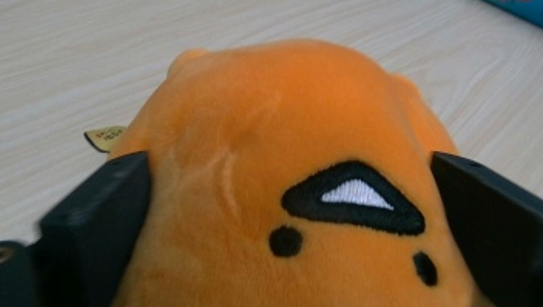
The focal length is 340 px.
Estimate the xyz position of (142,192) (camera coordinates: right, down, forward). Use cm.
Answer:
(-3.1, 0.9, 8.0)

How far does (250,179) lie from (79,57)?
210 millimetres

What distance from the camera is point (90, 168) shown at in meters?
0.172

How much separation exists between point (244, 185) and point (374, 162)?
30mm

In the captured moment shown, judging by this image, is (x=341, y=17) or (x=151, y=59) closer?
(x=151, y=59)

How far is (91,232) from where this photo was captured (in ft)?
0.198

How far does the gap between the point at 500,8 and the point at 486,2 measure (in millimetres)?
17

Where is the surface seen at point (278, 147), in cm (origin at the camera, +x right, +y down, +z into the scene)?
(0.2, -0.1, 7.8)

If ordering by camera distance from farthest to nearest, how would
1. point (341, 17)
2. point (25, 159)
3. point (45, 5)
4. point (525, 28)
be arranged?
point (525, 28)
point (341, 17)
point (45, 5)
point (25, 159)

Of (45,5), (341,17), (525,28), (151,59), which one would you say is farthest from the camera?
(525,28)

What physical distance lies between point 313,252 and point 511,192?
0.146 ft

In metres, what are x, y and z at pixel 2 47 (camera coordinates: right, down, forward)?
(-0.184, -0.073, 0.218)

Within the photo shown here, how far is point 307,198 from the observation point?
0.240 feet

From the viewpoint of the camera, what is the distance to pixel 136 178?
0.253 ft

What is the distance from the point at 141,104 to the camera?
0.206 metres

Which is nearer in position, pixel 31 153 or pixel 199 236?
pixel 199 236

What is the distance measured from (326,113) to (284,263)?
0.036 meters

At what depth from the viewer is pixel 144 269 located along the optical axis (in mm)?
72

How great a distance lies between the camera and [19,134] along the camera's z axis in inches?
7.02

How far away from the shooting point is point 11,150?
171mm

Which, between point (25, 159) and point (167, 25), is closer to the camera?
point (25, 159)

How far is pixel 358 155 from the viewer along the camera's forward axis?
0.078m
